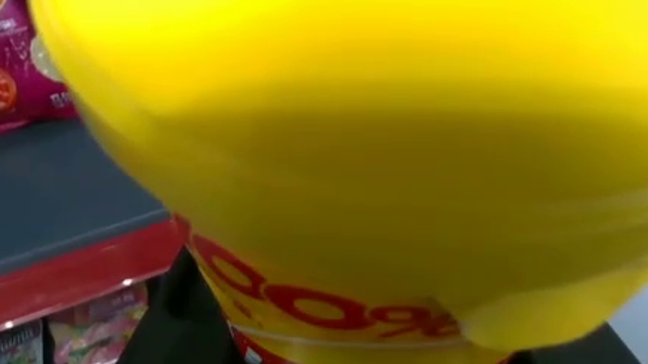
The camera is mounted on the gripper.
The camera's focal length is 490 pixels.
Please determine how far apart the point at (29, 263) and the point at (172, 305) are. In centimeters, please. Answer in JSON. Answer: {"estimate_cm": 30.3}
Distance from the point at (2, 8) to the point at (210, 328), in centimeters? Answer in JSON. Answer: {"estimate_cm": 43.2}
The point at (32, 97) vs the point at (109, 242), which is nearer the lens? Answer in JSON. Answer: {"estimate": "point at (109, 242)"}
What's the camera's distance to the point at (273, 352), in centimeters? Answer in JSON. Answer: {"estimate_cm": 6.4}
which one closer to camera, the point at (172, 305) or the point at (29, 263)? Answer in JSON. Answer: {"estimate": "point at (172, 305)"}
